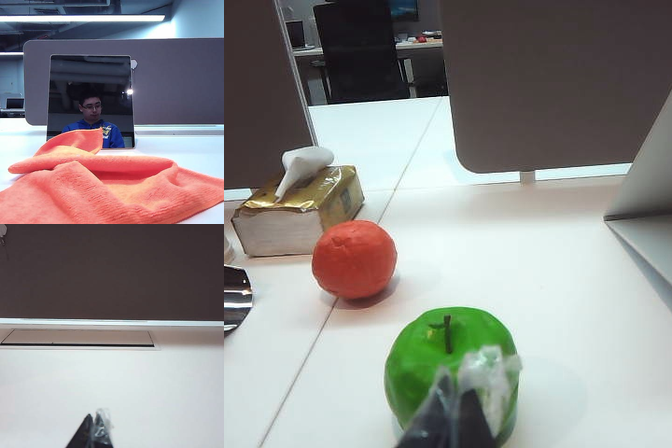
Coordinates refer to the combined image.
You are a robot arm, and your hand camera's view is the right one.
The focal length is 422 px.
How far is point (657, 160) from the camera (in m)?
0.38
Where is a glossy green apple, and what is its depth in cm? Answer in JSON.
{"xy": [442, 358], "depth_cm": 23.6}
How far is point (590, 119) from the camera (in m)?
0.58
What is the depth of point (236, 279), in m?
0.41
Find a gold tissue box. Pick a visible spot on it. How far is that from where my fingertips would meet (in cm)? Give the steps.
Where the fingertips would meet: at (455, 395), depth ≈ 9.5 cm
Gold tissue box: at (297, 215), depth ≈ 46.3 cm
Ahead = object depth - fingertip depth = 46.3 - 9.5 = 36.8 cm
Right of the fingertips ≈ -20.7 cm
Down from the fingertips ≈ -4.9 cm
Distance = √(ahead² + right² + down²) = √(36.8² + (-20.7)² + (-4.9)²) = 42.5 cm
